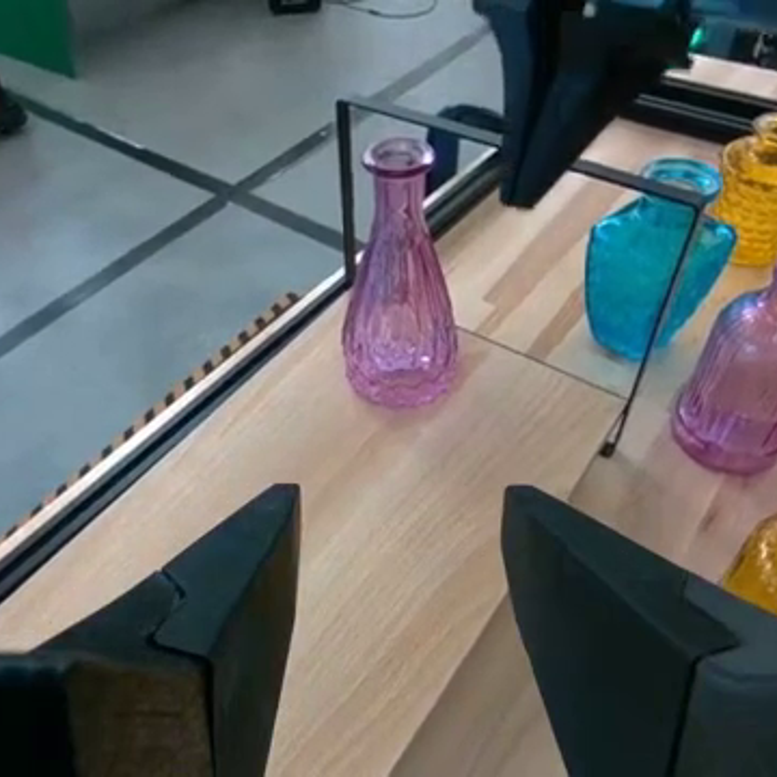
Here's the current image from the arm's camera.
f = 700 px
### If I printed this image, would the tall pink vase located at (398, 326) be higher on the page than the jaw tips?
yes

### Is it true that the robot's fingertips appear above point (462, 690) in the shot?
yes

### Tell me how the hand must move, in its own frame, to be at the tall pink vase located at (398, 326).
right: 0.018 meters, down: 0.047 meters, forward: 0.301 meters

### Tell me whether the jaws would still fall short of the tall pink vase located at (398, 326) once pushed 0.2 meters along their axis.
yes

